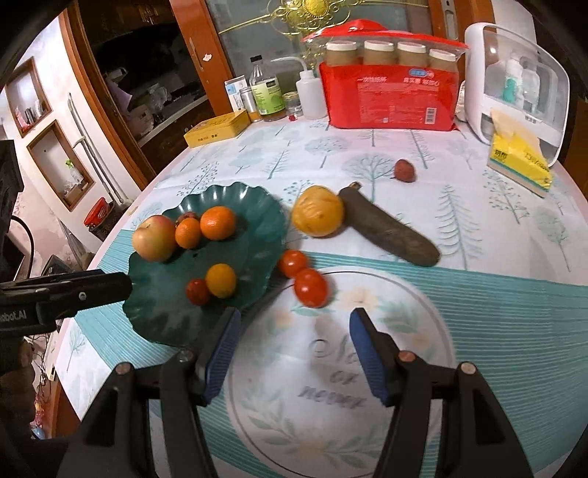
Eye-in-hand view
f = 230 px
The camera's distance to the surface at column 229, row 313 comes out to 110 mm.
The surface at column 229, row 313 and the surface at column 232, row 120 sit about 551 mm from each other.
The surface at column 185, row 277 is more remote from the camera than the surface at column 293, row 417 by 107 mm.
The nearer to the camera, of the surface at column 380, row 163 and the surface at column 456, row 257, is the surface at column 456, row 257.
